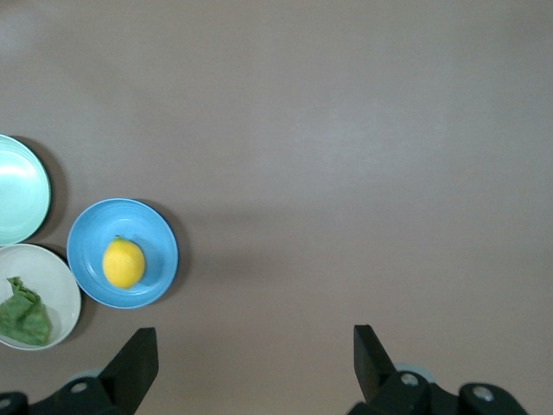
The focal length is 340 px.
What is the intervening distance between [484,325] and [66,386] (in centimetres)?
67.4

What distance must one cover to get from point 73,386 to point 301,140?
0.514 metres

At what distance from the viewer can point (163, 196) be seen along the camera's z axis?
1.961 ft

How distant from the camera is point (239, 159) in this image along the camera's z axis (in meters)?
0.584

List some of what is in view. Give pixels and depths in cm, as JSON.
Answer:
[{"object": "blue plate", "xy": [90, 233], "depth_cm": 59.7}, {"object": "lettuce", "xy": [23, 316], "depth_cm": 61.0}, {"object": "lemon", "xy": [123, 263], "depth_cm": 55.0}]

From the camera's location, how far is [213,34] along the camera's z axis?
0.564 m

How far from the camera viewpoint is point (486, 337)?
1.956 feet

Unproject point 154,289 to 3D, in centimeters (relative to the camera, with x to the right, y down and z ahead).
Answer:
(-22.3, 14.4, 59.9)

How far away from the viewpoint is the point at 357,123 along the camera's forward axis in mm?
568

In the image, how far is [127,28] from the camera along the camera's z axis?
1.868 feet

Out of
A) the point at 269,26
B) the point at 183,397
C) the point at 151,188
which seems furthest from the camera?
the point at 183,397

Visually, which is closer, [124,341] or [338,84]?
[338,84]

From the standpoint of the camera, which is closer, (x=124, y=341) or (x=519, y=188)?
(x=519, y=188)

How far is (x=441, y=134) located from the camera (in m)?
0.564

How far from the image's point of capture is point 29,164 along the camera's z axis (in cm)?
58.7

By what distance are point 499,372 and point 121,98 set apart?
2.746 feet

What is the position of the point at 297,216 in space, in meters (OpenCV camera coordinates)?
(0.034, 0.014, 0.590)

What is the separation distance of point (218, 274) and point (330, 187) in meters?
0.255
